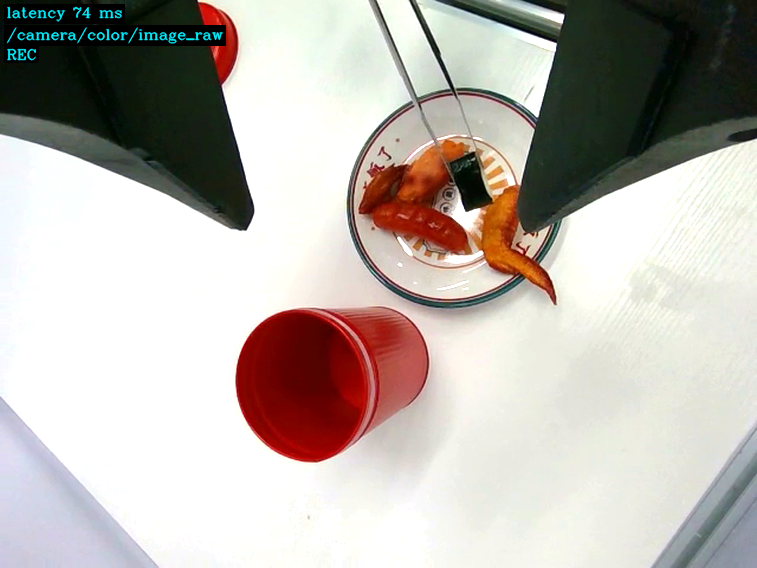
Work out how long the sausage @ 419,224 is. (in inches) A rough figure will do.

4

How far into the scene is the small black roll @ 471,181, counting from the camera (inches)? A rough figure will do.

16

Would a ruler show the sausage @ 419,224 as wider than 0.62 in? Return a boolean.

true

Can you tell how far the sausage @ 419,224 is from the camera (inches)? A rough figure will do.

17

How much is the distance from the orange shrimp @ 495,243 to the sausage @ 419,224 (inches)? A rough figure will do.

3

